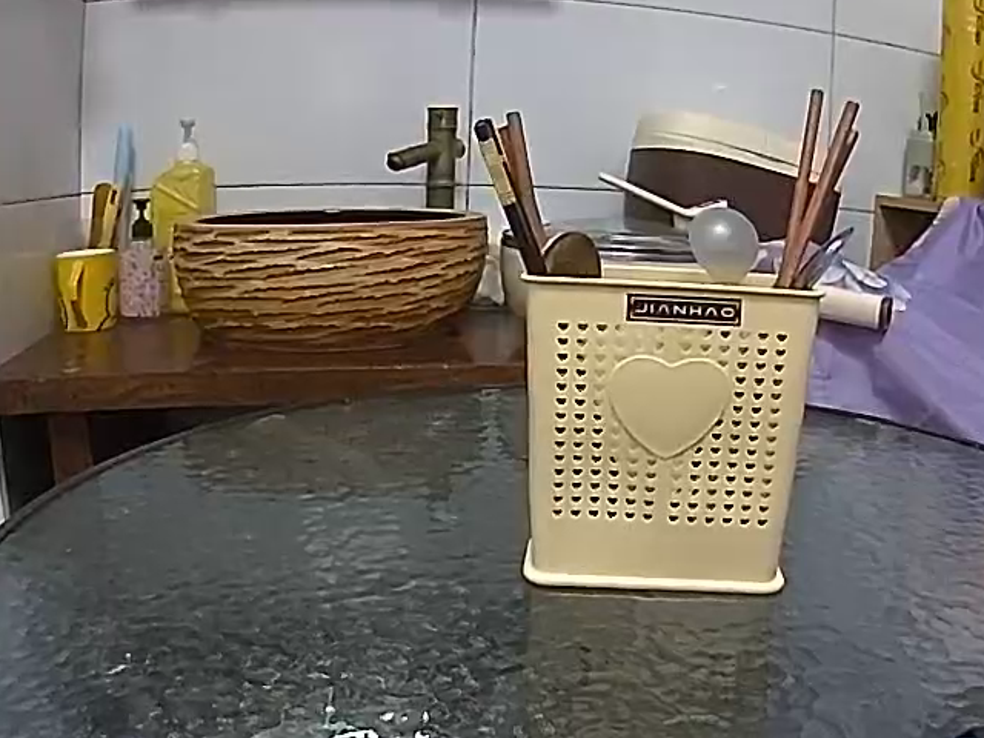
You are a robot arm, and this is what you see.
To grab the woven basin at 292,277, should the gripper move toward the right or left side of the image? left
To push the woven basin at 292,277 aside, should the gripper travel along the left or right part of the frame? left
